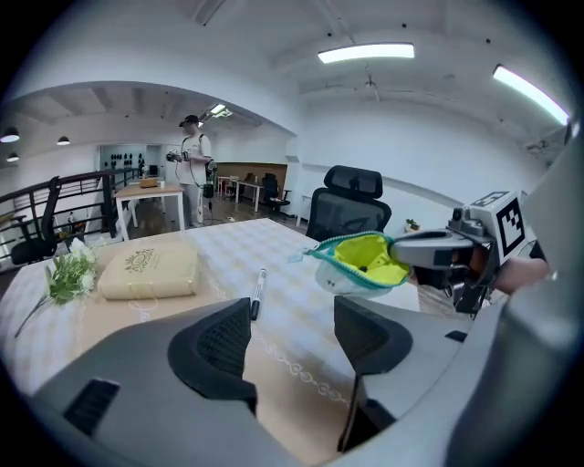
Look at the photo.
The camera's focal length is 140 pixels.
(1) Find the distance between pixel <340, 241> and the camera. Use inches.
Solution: 6.4 inches
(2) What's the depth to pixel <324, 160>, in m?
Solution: 3.003 metres
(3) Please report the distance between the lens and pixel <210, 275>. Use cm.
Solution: 30.5 centimetres
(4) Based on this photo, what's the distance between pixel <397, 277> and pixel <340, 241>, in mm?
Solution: 85 millimetres
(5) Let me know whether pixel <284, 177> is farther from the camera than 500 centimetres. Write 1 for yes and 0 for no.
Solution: 0
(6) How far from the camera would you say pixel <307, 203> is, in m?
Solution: 3.412 metres
